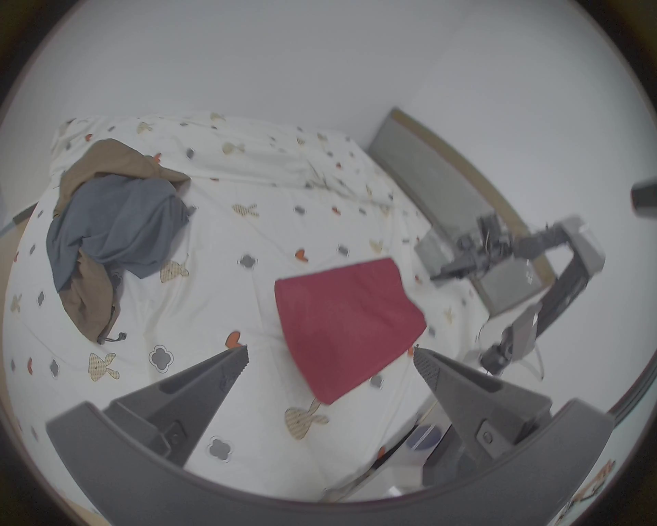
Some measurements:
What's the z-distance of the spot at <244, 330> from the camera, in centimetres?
about 31.1 cm
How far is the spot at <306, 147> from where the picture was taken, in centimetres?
about 74.4 cm
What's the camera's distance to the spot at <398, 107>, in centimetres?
about 102.2 cm
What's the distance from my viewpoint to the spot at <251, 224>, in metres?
about 0.454 m
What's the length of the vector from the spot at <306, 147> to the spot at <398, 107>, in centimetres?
about 94.1 cm
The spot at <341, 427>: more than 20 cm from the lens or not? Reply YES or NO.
YES
